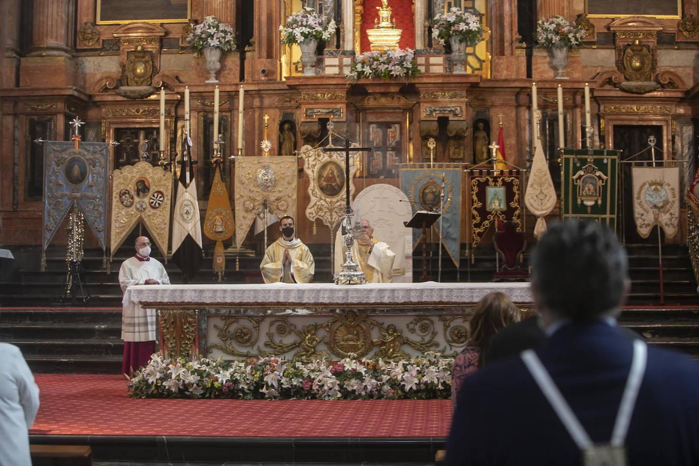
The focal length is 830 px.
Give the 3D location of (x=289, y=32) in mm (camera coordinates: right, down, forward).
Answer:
(-1004, -3341, 13758)

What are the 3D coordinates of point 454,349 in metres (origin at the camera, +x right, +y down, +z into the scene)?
(1.09, 1.21, 8.60)

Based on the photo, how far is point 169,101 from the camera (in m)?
15.2

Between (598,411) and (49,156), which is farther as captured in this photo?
(49,156)

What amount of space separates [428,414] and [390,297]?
150 centimetres

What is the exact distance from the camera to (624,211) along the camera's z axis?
14594 mm

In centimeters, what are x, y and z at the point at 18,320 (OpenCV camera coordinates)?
(-470, 124, 1172)

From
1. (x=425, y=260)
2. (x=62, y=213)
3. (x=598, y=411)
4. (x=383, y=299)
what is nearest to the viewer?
(x=598, y=411)

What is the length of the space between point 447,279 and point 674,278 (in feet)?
11.7

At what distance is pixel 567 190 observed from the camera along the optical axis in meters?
12.9

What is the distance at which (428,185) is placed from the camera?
12.8 meters

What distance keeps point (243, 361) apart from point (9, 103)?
872 centimetres

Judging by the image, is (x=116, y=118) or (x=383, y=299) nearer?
(x=383, y=299)

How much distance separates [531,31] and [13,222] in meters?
10.1

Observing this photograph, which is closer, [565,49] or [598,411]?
[598,411]

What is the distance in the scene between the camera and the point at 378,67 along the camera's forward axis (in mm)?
13586

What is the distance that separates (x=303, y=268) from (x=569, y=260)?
8420 millimetres

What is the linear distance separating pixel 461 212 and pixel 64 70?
762 cm

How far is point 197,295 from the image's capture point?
859 cm

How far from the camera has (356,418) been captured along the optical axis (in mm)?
7125

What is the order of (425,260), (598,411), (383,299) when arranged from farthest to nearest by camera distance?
(425,260), (383,299), (598,411)

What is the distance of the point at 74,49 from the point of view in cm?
1577

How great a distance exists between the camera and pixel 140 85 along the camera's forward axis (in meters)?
15.4
